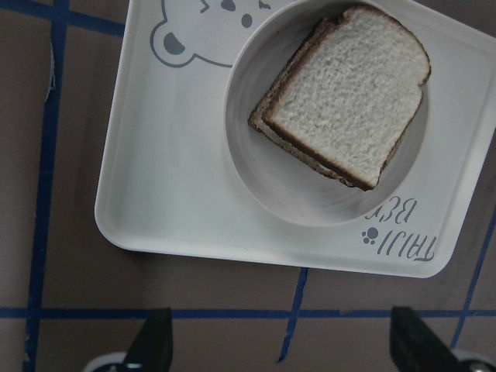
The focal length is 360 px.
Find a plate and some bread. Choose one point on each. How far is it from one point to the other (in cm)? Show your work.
Plate: pixel (247, 148), depth ≈ 31.1 cm
Bread: pixel (349, 93), depth ≈ 28.3 cm
Difference in the image plane ≈ 9.0 cm
Depth difference = 31.1 − 28.3 = 2.8 cm
Straight-line distance = √(difference in the image plane² + depth difference²) = √(9.0² + 2.8²) = 9.4 cm
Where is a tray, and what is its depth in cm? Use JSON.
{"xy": [155, 194], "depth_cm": 30.6}
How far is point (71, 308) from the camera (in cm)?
31.8
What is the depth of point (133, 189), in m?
0.300
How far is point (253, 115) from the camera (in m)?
0.298
